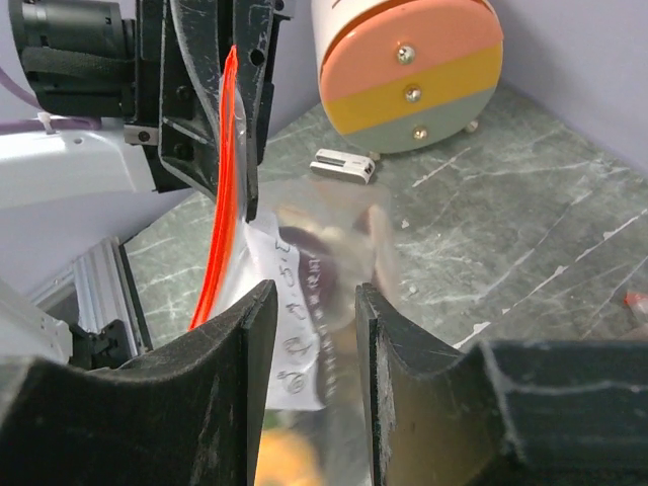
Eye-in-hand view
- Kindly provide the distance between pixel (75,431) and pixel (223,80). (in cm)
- 16.8 centimeters
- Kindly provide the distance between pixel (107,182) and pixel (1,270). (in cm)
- 60.7 centimeters
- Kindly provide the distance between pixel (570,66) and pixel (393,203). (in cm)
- 28.9 centimeters
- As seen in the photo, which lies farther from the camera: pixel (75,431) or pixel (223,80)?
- pixel (223,80)
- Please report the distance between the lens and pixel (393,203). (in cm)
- 60.5 centimeters
